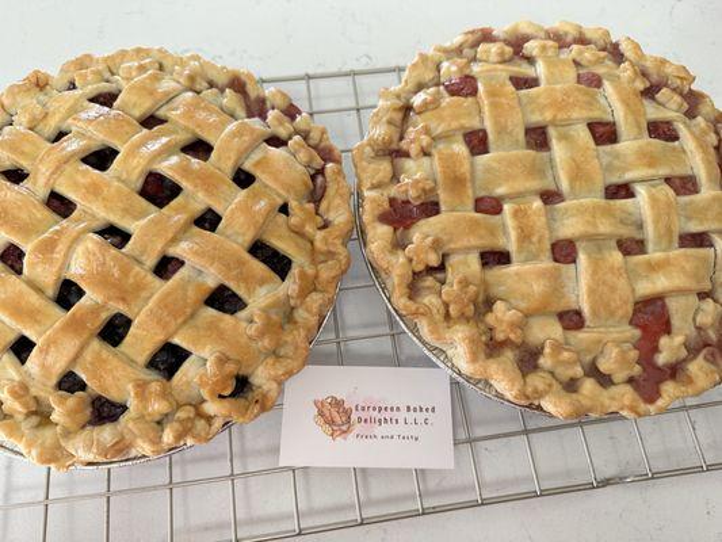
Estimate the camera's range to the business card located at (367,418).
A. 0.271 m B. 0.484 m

B

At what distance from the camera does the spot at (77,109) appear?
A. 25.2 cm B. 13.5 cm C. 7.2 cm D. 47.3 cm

D

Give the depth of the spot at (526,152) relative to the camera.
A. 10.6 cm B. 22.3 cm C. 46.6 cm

C

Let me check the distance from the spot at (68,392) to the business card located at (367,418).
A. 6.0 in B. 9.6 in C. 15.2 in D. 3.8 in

A

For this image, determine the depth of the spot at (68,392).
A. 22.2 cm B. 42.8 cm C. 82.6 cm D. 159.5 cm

B

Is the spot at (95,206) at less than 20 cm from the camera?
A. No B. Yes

A

